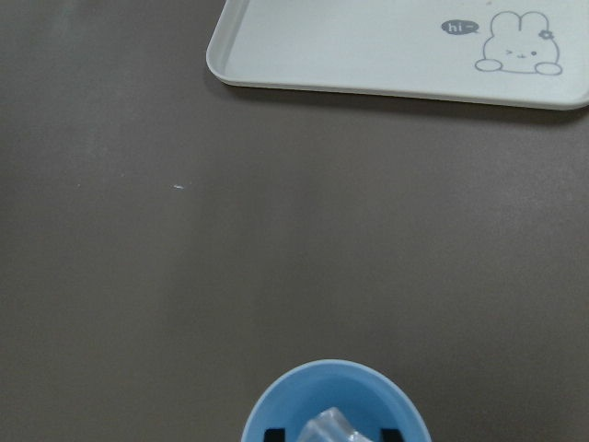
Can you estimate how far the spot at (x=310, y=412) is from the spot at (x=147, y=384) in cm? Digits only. 12.3
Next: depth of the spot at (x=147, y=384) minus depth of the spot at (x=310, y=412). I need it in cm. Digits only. 6.9
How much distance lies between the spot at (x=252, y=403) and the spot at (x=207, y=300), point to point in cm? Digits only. 7.2
